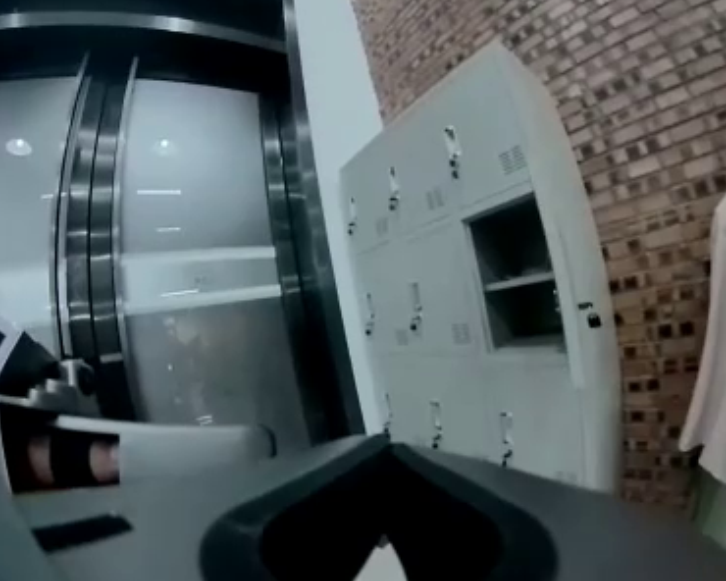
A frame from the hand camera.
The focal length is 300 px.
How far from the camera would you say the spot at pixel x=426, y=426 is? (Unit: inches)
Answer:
41.8 inches
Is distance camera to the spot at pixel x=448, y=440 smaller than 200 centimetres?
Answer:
yes
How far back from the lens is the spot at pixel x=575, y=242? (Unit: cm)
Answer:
67.7 centimetres
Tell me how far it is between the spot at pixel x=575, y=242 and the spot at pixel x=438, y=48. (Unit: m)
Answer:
1.344 metres
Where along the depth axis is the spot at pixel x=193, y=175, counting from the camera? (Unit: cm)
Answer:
124.1 centimetres
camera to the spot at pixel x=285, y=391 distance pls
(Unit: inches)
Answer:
51.5 inches
